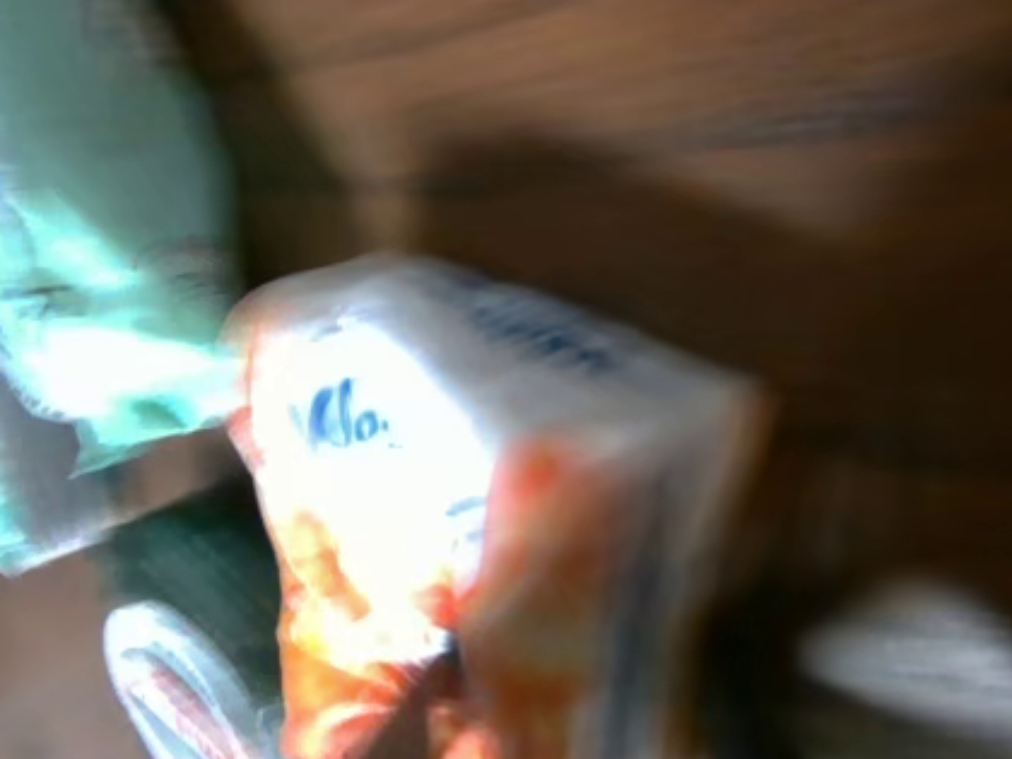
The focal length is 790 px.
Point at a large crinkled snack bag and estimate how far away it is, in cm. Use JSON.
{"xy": [499, 451], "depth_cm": 6.9}
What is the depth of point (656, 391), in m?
0.075
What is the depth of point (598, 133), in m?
0.077
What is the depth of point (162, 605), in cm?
13.9
